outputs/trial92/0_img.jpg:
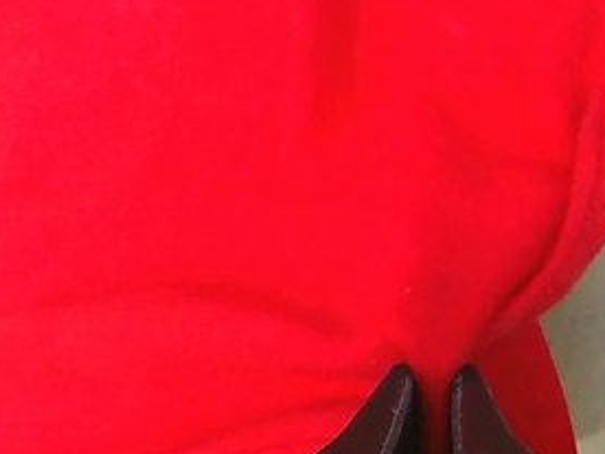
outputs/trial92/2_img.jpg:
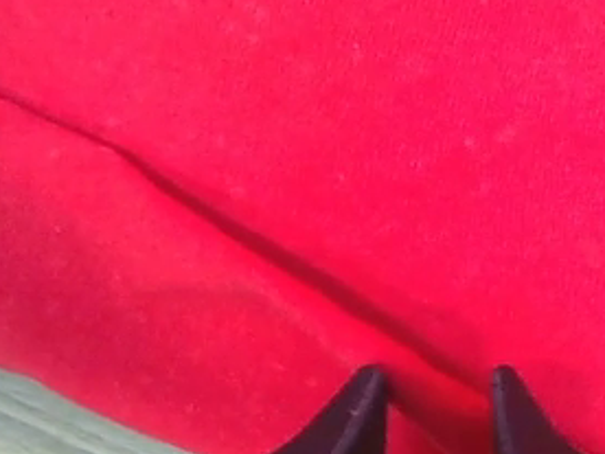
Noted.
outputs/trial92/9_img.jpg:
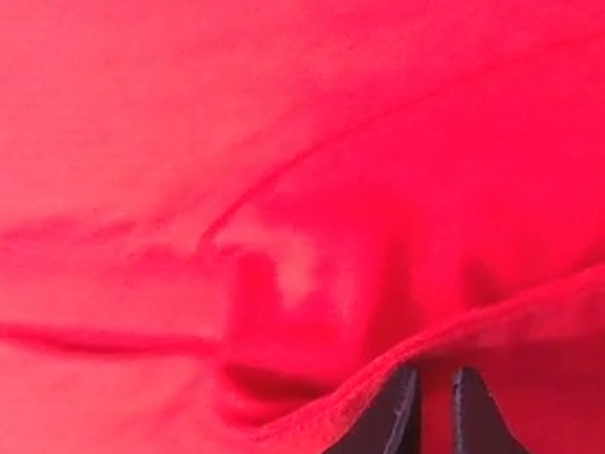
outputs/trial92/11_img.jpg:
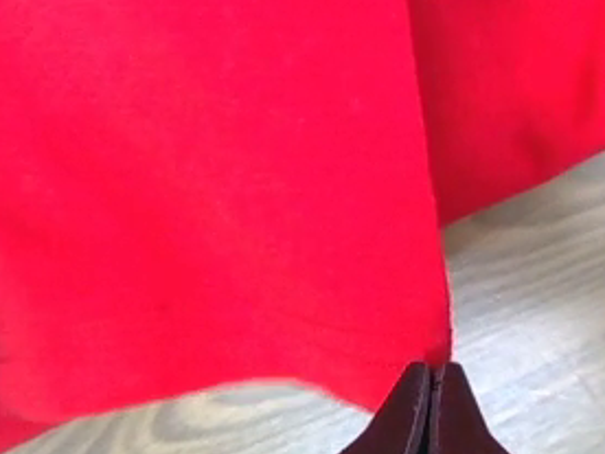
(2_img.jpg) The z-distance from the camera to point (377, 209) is 162 mm.
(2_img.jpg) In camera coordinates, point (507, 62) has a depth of 150 mm.
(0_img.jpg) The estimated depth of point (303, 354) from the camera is 230 mm.
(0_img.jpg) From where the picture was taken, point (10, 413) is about 261 mm away.
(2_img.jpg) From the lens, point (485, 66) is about 151 mm away.
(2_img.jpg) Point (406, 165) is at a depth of 159 mm.
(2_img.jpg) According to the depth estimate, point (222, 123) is 170 mm from the camera.
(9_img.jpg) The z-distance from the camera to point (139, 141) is 214 mm.
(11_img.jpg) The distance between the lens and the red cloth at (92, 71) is 204 mm.
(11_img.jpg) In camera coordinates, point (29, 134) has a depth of 217 mm.
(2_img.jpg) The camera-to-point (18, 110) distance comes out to 181 mm.
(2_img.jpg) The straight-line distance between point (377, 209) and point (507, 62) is 36 mm.
